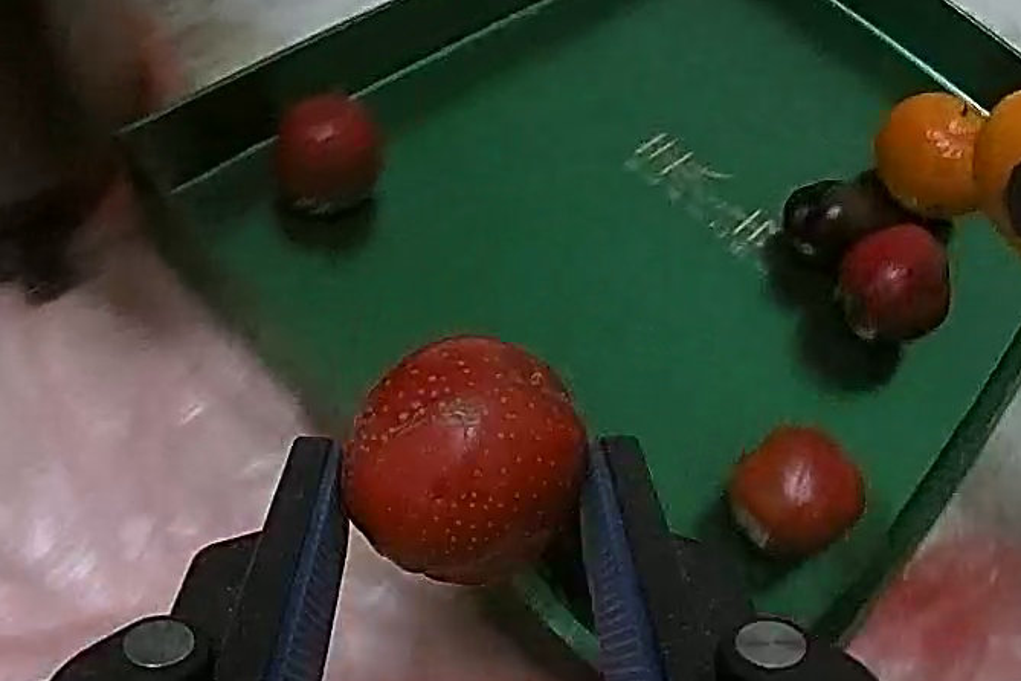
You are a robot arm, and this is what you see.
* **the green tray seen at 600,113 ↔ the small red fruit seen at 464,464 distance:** 0.221 m
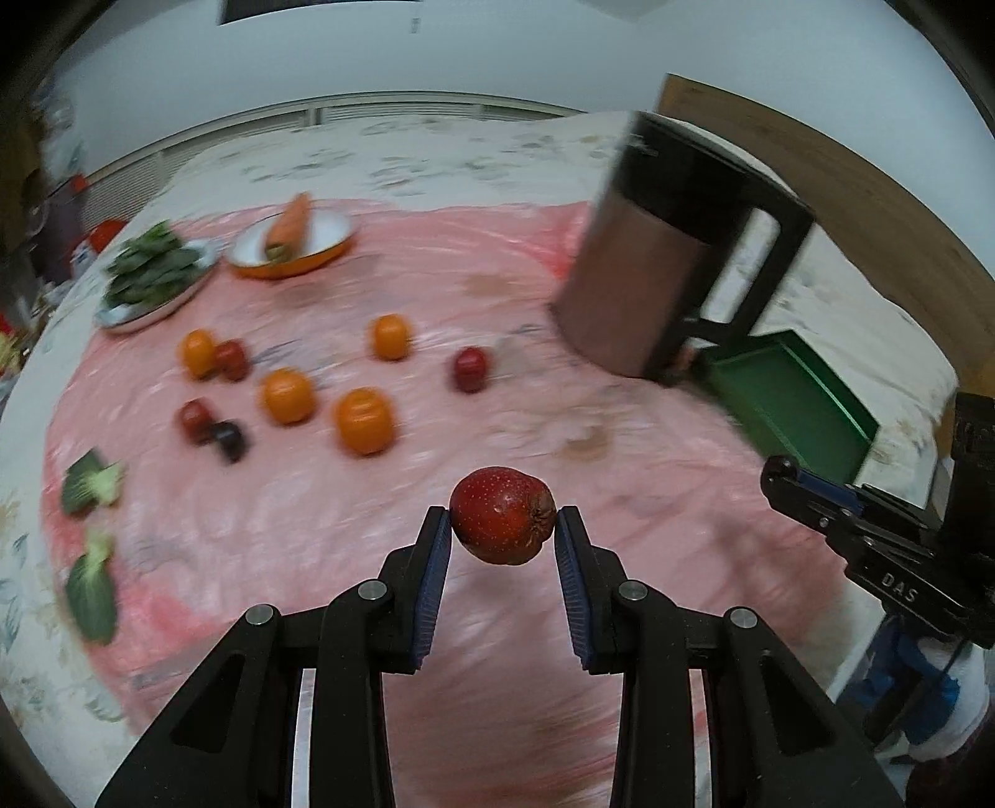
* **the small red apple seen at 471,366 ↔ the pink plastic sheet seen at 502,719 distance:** 0.230 m
